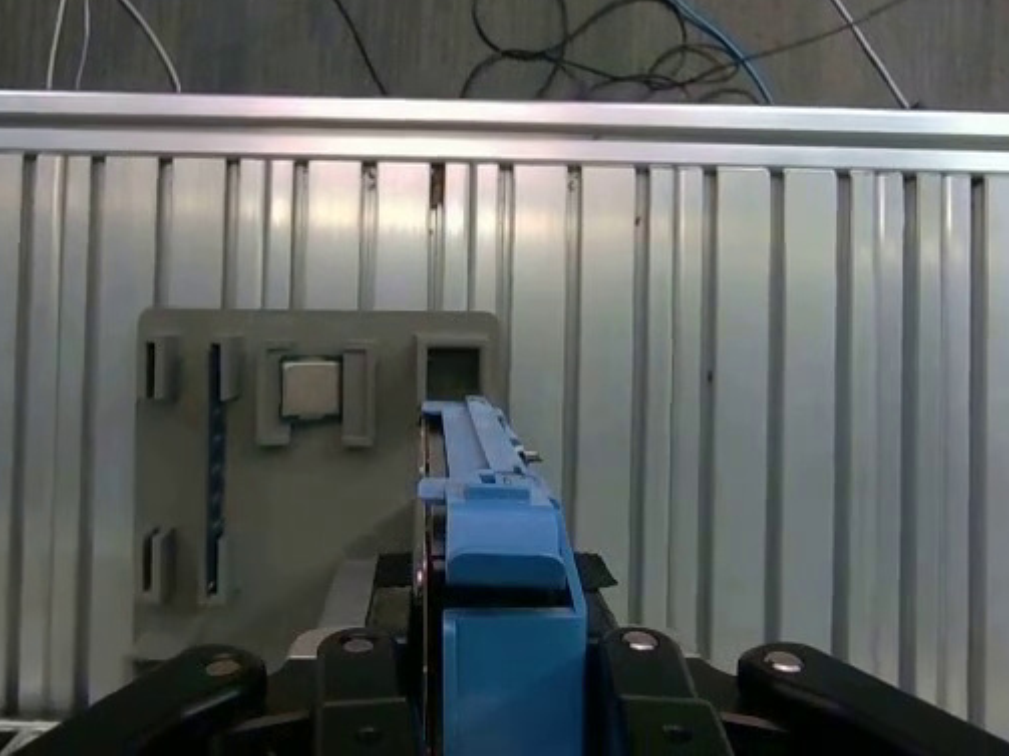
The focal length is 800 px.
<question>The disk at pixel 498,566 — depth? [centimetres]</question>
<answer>12.1 centimetres</answer>
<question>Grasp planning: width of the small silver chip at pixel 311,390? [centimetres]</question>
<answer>3.2 centimetres</answer>
